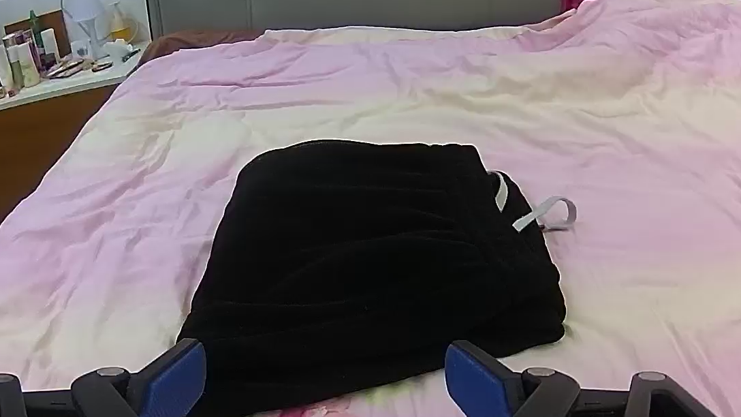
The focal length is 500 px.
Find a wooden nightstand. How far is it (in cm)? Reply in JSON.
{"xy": [16, 139], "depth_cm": 125.9}
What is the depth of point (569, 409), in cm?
8.2
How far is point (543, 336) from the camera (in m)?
0.405
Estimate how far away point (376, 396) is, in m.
0.379
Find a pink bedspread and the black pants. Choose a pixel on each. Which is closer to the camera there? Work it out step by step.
Pink bedspread: at (628, 152), depth ≈ 60.9 cm
Black pants: at (377, 268), depth ≈ 44.0 cm
Comparison: 44.0 < 60.9
Answer: black pants
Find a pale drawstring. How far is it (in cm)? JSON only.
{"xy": [543, 211], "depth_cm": 51.0}
